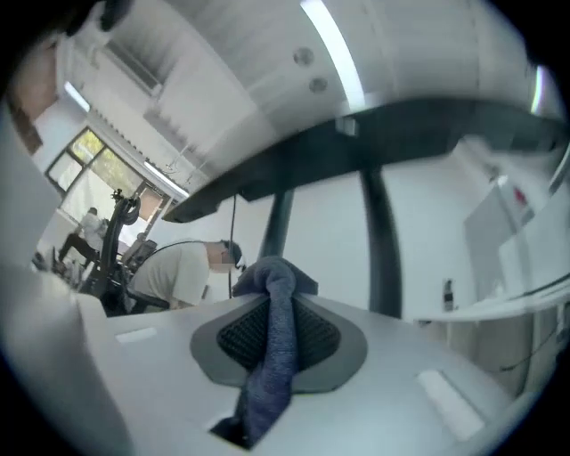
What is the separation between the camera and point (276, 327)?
0.277 feet

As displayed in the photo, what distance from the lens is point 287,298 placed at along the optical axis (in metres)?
0.095

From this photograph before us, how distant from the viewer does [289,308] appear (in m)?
0.092

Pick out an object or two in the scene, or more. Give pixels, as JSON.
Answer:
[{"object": "cloth", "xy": [272, 347]}]

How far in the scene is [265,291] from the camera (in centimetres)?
10.0

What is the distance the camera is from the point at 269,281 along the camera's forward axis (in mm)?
99
